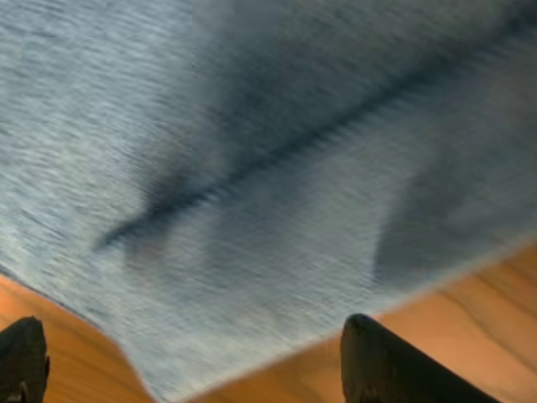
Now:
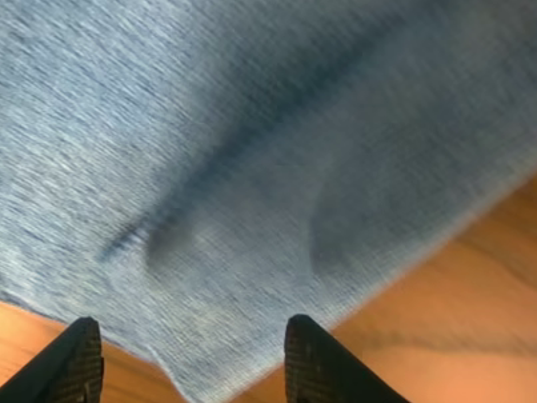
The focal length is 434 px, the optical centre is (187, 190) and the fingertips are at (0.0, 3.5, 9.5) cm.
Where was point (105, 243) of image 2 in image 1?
[100, 236]
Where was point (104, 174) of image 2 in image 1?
[108, 173]
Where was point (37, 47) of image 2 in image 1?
[59, 45]
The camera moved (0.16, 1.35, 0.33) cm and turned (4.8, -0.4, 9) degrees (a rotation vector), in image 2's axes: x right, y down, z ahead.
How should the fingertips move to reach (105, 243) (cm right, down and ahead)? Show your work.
Same point in image 1: (100, 236)
Lens distortion: small
With the camera's turn undone = (100, 236) rotated by (-4.8, 0.4, -9) degrees = (113, 286)
Shift in y = 286 − 243 = 43 px
Pixels from centre = 286 − 190 = 96 px
Depth = (focal length × move down − pixels from centre × move ahead) ÷ shift = (434 × 1.35 − 96 × 0.33) ÷ 43 = (585.9 − 31.68) ÷ 43 = 554.22 ÷ 43 = 12.9 cm
Right of the camera = (x − centre x) × depth ÷ focal length = (105 − 187) × 12.9 ÷ 434 = -2.4 cm
Down from the camera = (y − centre y) × depth ÷ focal length = (243 − 190) × 12.9 ÷ 434 = 1.6 cm
Offset = (right, down, depth) − fingertips = (-2.4, 1.6, 12.9) − (0.0, 3.5, 9.5) = (-2.4, -1.9, 3.4) cm
Between the fingers? no
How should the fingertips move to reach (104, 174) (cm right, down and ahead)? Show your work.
Same point in image 1: (108, 173)
Lens distortion: small
With the camera's turn undone = (108, 173) rotated by (-4.8, 0.4, -9) degrees = (112, 222)
Shift in y = 222 − 174 = 48 px
Pixels from centre = 222 − 190 = 32 px
Depth = (focal length × move down − pixels from centre × move ahead) ÷ shift = (434 × 1.35 − 32 × 0.33) ÷ 48 = (585.9 − 10.56) ÷ 48 = 575.34 ÷ 48 = 12.0 cm
Right of the camera = (x − centre x) × depth ÷ focal length = (104 − 187) × 12.0 ÷ 434 = -2.3 cm
Down from the camera = (y − centre y) × depth ÷ focal length = (174 − 190) × 12.0 ÷ 434 = -0.4 cm
Offset = (right, down, depth) − fingertips = (-2.3, -0.4, 12.0) − (0.0, 3.5, 9.5) = (-2.3, -3.9, 2.5) cm
Between the fingers? no
